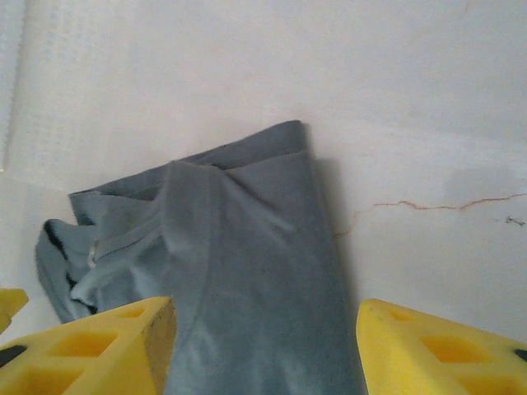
<question>If the end effector travels 0.04 m straight along where it's pointed, does it stop short of the grey cloth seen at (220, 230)? Answer yes or no.</question>
<answer>yes</answer>
<question>Determine whether the thin reddish crack is positioned to the right of the gripper in the frame. Answer yes or no.</question>
<answer>yes</answer>
<question>How far ahead of your fingertips is the thin reddish crack, counting only the way the gripper faces in meters?</question>
<answer>0.073</answer>
<question>Need to know: does aligning with the grey cloth require a leftward move of the jaws? Answer yes or no.</question>
<answer>yes</answer>
